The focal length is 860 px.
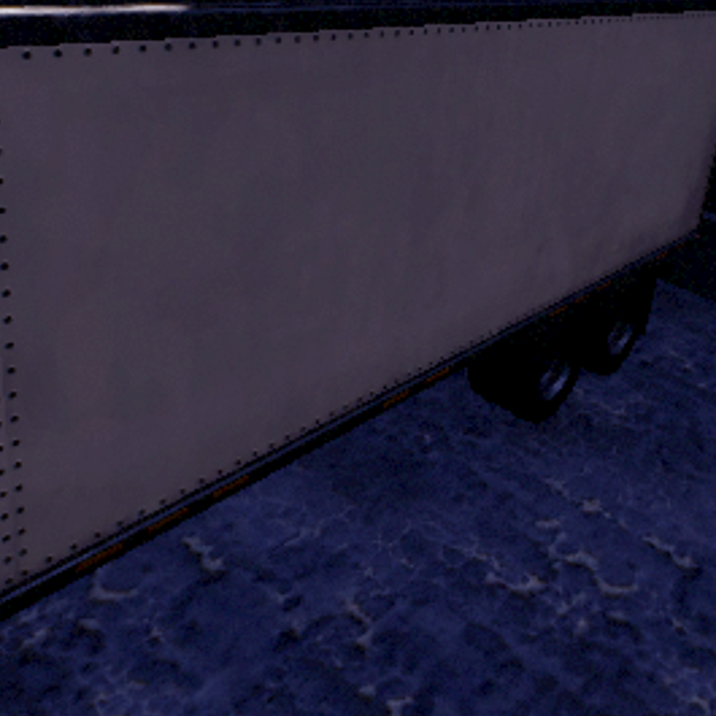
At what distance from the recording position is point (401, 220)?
5.36 meters

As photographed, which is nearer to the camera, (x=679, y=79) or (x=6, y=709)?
(x=6, y=709)

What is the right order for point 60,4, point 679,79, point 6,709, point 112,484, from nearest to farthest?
1. point 60,4
2. point 112,484
3. point 6,709
4. point 679,79

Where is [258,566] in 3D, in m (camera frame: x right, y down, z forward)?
(-0.65, 1.42, 6.69)

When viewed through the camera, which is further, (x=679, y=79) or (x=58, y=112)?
(x=679, y=79)

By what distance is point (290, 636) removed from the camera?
617 centimetres

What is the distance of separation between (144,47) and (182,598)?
4.01 m

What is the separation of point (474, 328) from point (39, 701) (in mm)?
3537

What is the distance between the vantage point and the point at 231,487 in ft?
17.2

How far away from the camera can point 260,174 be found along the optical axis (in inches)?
173

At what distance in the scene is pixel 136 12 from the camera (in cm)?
353

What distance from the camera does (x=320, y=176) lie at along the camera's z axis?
4698 millimetres

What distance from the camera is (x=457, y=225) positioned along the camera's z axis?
583cm

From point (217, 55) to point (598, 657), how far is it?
4.59m

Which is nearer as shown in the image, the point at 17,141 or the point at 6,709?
the point at 17,141

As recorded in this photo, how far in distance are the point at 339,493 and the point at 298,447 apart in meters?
1.90

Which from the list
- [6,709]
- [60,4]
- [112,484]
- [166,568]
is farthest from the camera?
[166,568]

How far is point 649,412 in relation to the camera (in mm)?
8465

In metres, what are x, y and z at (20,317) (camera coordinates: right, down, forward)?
(-1.36, -0.21, 3.85)

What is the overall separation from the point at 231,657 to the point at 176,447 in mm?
1854

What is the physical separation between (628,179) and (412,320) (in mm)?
2923

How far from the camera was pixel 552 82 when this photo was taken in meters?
5.93

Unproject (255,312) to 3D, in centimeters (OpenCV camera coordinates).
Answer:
(-52, -28, 481)
